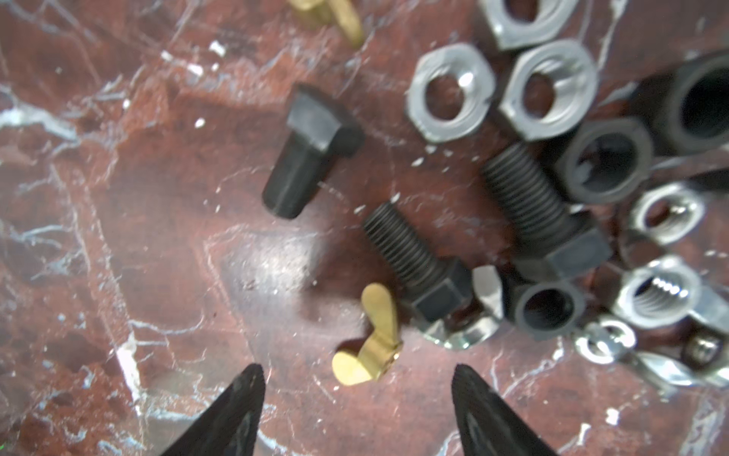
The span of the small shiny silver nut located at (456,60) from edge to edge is 1 inch.
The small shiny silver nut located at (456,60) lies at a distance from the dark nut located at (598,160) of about 2 inches.
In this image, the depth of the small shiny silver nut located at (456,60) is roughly 3 inches.
